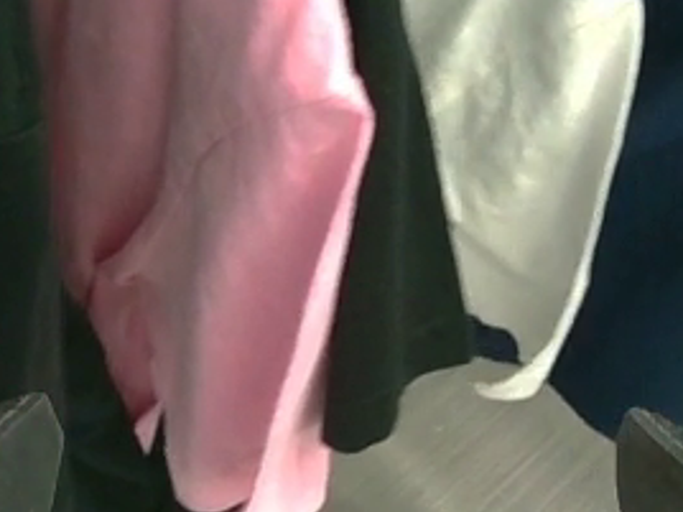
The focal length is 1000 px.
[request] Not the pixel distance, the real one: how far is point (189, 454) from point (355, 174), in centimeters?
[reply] 17.3
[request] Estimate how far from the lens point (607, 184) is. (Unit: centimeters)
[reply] 40.9
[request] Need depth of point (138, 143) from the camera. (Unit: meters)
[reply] 0.380
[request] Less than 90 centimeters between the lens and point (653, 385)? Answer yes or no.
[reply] yes
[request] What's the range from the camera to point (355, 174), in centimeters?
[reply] 28.7
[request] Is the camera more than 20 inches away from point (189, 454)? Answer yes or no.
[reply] no
